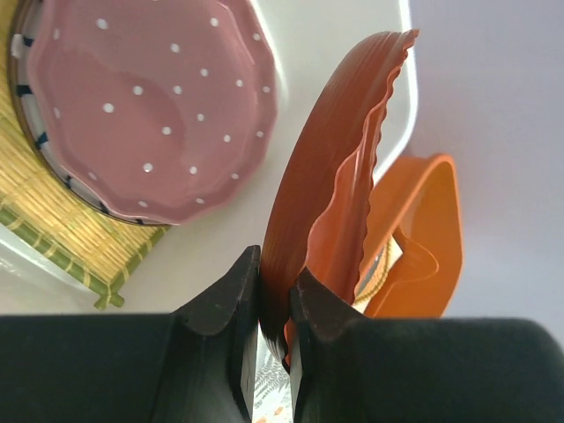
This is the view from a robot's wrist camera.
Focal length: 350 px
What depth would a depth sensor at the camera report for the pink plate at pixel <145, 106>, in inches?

9.9 inches

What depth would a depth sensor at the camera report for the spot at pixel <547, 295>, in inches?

23.9 inches

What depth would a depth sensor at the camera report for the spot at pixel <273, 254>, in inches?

4.5 inches

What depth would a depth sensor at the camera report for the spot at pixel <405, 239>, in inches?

26.7 inches

